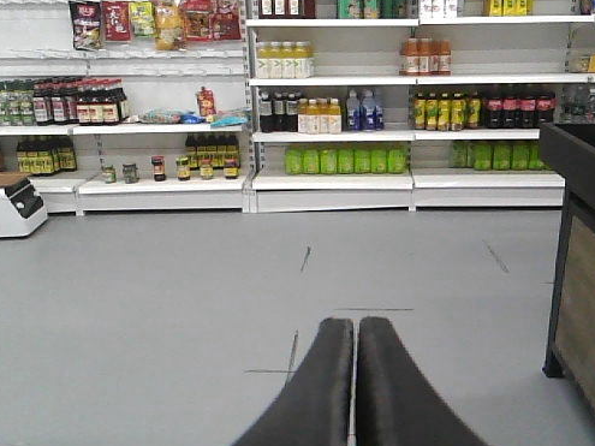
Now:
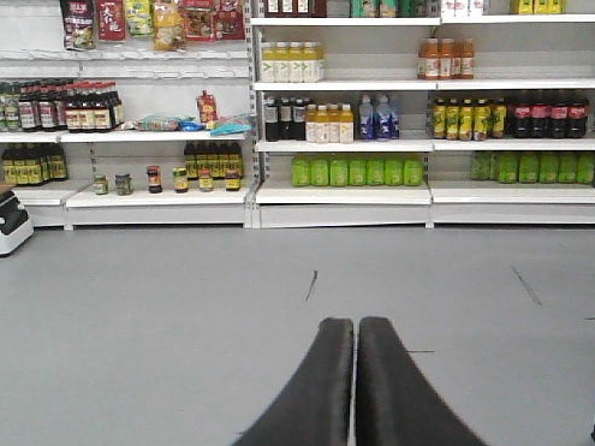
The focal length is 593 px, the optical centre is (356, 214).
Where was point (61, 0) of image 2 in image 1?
[71, 4]
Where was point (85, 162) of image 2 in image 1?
[93, 154]
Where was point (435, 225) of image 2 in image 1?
[417, 208]
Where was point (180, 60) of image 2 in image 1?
[181, 59]
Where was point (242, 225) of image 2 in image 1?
[240, 210]
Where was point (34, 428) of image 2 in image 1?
[69, 370]
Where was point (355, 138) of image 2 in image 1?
[343, 130]
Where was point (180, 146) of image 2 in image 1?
[182, 137]
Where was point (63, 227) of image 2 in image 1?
[75, 213]
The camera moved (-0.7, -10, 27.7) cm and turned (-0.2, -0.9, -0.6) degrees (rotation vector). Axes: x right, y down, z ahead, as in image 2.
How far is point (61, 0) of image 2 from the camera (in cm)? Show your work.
Same point in image 1: (71, 4)
Lens distortion: small
Corrected for the turn = (71, 4) rotated by (0.2, 0.9, 0.6) degrees = (84, 0)
Disparity in x = 84 - 61 = 23 px
Pixels from centre = 84 - 356 = -272 px
Depth = (focal length * move right - pixels from centre * move ahead) / disparity = (593 * (-0.7) - (-272) * 27.7) / 23 = (-415.1 - (-7534.4)) / 23 = 7119.3 / 23 = 309.5 cm
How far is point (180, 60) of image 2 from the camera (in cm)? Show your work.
Same point in image 1: (181, 59)
Lens distortion: small
Corrected for the turn = (181, 59) rotated by (0.2, 0.9, 0.6) degrees = (193, 56)
Disparity in x = 193 - 180 = 13 px
Pixels from centre = 193 - 356 = -163 px
Depth = (focal length * move right - pixels from centre * move ahead) / disparity = (593 * (-0.7) - (-163) * 27.7) / 13 = (-415.1 - (-4515.1)) / 13 = 4100 / 13 = 315.4 cm
